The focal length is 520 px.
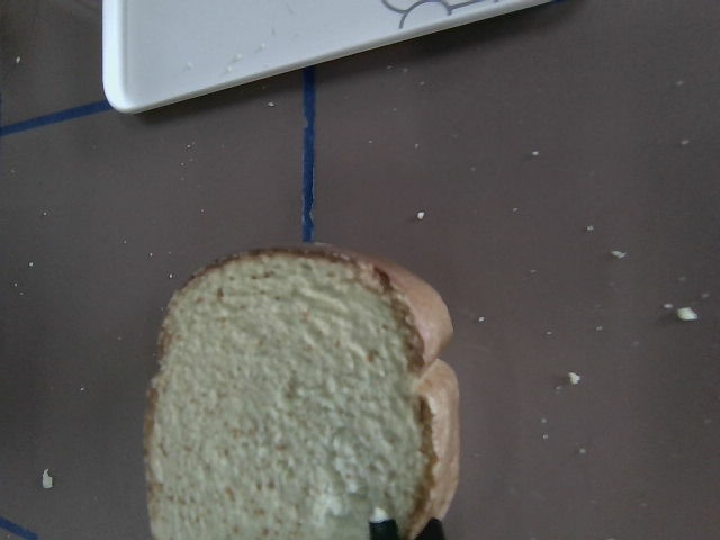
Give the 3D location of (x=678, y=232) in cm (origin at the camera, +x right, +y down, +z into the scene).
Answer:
(14.4, -1.6, 23.6)

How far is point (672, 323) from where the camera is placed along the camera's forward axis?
23.6cm

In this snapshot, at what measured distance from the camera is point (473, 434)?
0.28 m

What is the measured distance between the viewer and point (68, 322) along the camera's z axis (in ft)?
1.53

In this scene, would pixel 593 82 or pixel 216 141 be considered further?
pixel 216 141

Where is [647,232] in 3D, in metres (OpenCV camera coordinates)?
(0.133, -0.017, 0.242)

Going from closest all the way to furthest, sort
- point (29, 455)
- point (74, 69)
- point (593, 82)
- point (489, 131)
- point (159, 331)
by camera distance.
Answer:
point (593, 82) → point (489, 131) → point (159, 331) → point (74, 69) → point (29, 455)

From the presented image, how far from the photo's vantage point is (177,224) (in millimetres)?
397

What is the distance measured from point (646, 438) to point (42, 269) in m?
0.50

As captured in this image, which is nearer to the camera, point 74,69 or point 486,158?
point 486,158

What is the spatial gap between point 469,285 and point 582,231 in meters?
0.06

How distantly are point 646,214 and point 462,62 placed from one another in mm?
125

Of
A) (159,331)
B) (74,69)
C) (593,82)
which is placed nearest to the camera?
(593,82)

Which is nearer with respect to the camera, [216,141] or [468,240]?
[468,240]

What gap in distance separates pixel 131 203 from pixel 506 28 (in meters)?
0.31

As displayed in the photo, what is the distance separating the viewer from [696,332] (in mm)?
231

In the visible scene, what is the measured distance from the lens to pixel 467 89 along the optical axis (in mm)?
285

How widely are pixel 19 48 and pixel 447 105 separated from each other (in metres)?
0.46

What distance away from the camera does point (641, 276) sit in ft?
0.80

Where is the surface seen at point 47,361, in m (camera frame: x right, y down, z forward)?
(-0.290, 0.087, 0.481)

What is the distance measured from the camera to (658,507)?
23.7cm

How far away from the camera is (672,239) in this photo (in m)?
0.24

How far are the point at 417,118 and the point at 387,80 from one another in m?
0.03
